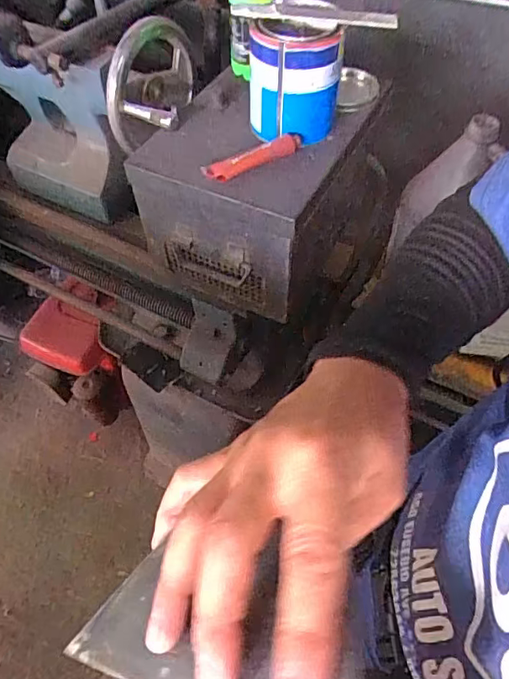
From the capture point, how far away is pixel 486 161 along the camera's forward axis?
685 mm

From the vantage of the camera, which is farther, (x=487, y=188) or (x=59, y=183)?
(x=59, y=183)

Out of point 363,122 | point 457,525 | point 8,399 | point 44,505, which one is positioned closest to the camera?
point 457,525

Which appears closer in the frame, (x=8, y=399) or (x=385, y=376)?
(x=385, y=376)

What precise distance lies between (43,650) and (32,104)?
118.0 cm

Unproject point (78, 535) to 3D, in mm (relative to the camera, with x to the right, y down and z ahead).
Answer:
(-457, 508, 1293)

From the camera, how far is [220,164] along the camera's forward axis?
560 millimetres

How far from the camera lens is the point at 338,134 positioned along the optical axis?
2.023 ft

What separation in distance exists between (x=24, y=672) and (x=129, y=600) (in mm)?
1205

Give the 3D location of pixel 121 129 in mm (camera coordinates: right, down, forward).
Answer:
(-181, -286, 672)

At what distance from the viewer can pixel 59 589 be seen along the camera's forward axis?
1228 millimetres

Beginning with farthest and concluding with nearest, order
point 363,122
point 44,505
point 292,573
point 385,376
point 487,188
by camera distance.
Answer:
point 44,505, point 363,122, point 487,188, point 385,376, point 292,573

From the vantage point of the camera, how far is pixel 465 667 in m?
0.26

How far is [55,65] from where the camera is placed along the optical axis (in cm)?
66.4

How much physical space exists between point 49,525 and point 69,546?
0.254ft

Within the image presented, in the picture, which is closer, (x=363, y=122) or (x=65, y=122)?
(x=363, y=122)

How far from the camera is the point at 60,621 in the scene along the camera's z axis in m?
1.20

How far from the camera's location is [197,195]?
22.36 inches

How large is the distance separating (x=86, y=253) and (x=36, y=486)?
757 millimetres

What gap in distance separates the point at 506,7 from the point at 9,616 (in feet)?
5.56

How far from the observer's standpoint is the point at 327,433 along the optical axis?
0.21m

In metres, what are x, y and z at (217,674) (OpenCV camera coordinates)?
(-0.013, 0.118, 0.177)

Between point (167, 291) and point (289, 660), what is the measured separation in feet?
2.48
